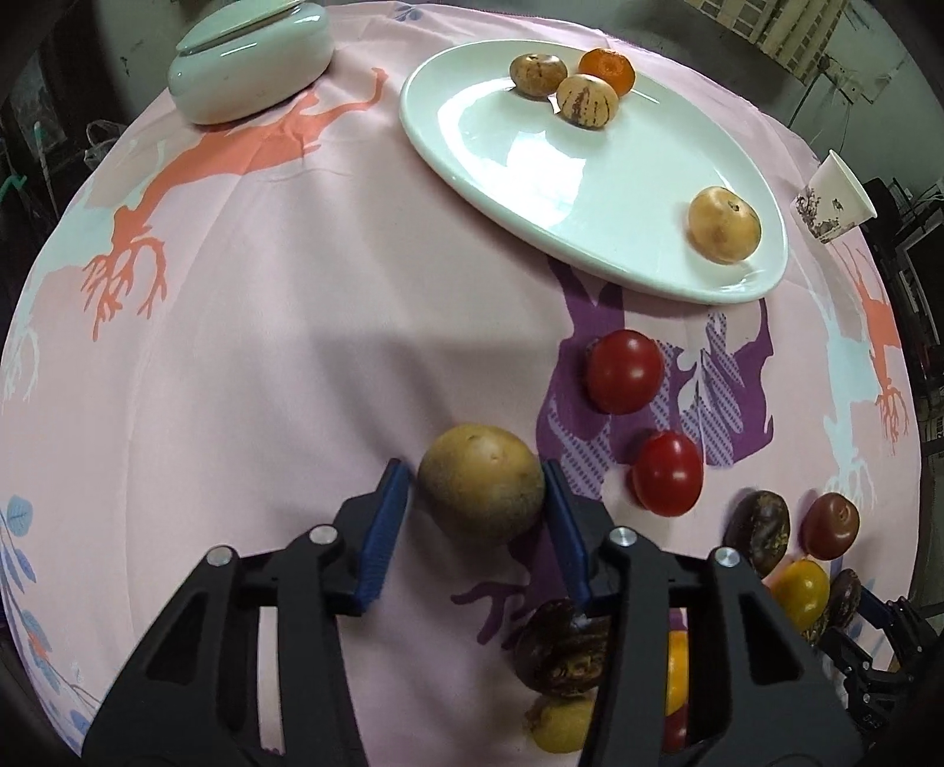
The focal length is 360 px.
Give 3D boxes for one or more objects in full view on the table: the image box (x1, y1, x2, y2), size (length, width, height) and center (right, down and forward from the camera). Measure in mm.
- red cherry tomato: [630, 432, 704, 517], [29, 27, 24], [70, 35, 121] mm
- red cherry tomato: [586, 329, 664, 415], [28, 28, 23], [55, -2, 129] mm

